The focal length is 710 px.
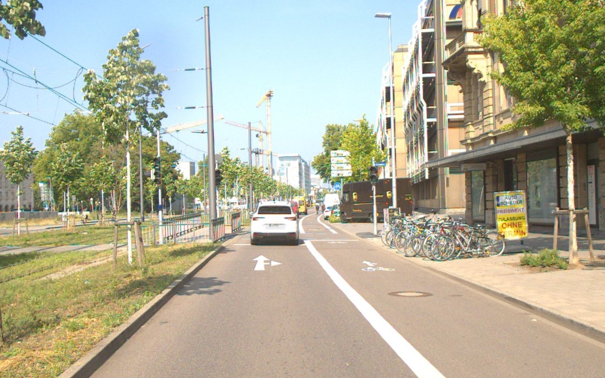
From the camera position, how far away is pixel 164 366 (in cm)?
668

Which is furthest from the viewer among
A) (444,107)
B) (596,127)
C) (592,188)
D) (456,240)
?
(444,107)

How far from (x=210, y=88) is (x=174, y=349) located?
964 inches

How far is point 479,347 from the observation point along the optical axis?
7.68m

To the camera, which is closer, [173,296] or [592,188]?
[173,296]

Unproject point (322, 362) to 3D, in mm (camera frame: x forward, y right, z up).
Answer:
(6986, 196, -1637)

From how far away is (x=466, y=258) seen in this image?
18.1m

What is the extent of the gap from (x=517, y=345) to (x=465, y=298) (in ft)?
12.6

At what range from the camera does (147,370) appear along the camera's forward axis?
648 centimetres

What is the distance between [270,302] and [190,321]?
2.01 metres

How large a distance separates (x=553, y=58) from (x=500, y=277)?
4172 millimetres

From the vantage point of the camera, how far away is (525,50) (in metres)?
15.1

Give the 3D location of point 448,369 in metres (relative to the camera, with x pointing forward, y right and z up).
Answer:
(6.67, 1.37, -1.62)

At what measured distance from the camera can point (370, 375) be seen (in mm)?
6532

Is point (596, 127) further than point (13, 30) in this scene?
Yes

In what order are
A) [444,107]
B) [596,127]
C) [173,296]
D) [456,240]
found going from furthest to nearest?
[444,107] > [456,240] > [596,127] > [173,296]

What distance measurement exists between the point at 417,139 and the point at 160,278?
62.9 metres

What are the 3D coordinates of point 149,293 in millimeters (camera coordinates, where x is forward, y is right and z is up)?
(11295, -2470, -1603)

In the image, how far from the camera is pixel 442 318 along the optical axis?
31.8 ft

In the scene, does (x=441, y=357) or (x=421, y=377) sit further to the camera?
(x=441, y=357)

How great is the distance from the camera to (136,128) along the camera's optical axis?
17.4m

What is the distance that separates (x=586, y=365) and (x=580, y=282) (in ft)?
18.6

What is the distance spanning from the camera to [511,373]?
21.5 ft
